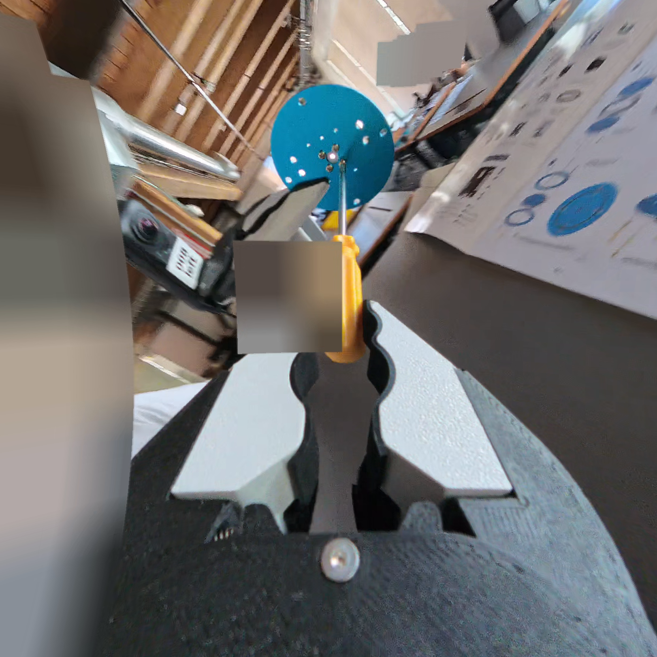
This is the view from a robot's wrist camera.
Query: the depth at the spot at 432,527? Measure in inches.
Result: 2.2 inches
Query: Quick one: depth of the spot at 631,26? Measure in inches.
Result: 9.8 inches
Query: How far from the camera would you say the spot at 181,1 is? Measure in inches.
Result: 131.7 inches
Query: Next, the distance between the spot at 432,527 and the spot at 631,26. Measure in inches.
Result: 15.8 inches
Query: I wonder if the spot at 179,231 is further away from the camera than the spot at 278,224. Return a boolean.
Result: True
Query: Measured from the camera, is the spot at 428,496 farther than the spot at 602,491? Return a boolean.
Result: False
